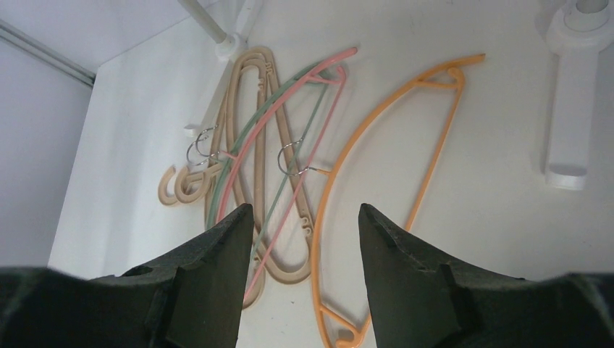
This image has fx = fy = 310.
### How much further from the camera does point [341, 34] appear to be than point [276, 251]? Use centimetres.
~7.9 centimeters.

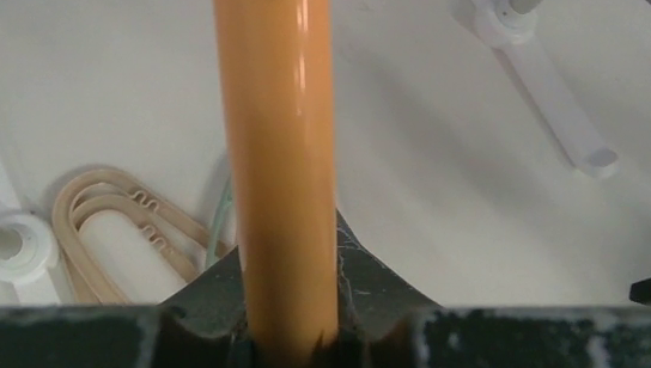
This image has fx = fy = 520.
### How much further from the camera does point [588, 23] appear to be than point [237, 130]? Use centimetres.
~49.8 centimeters.

